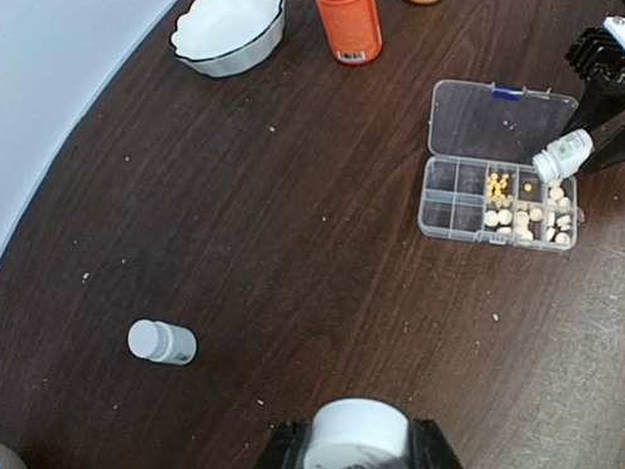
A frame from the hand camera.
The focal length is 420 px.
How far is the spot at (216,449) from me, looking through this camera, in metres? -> 0.314 m
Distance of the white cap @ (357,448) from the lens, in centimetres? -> 8.0 cm
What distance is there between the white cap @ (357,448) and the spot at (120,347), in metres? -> 0.356 m
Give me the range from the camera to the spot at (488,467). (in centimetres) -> 25.6 cm
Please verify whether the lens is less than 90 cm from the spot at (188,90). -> Yes
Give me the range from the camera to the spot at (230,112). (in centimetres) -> 42.8 cm
